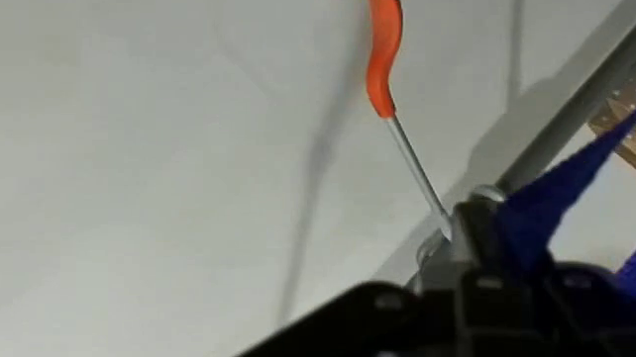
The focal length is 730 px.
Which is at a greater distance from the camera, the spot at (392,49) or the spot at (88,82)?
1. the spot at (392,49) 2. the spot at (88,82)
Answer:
2
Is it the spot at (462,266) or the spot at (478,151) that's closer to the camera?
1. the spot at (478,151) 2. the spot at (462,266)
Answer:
2
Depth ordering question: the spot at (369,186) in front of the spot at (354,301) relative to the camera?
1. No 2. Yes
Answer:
1
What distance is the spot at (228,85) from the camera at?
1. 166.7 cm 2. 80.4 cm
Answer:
2
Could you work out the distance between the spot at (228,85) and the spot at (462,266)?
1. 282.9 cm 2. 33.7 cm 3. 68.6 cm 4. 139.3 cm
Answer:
3
